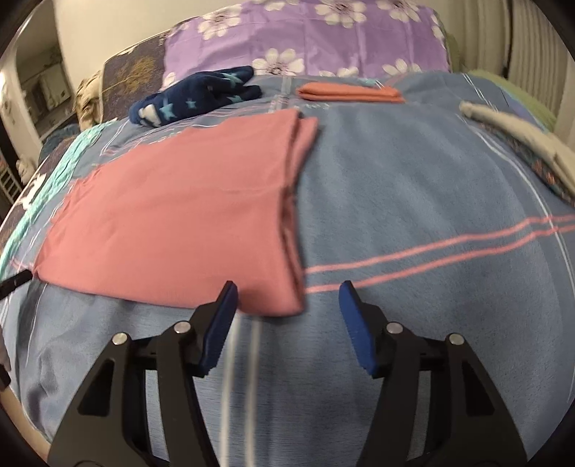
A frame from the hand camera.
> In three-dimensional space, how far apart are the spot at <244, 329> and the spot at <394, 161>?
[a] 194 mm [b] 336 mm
a
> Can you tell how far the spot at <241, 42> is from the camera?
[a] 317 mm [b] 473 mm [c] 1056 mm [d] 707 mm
d
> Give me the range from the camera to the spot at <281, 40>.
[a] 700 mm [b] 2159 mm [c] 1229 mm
a
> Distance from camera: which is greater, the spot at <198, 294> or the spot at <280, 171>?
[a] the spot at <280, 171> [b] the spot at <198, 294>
a
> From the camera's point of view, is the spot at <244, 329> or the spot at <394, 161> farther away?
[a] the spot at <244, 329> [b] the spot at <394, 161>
b
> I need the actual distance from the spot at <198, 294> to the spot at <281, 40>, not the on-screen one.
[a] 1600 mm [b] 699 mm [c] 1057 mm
c
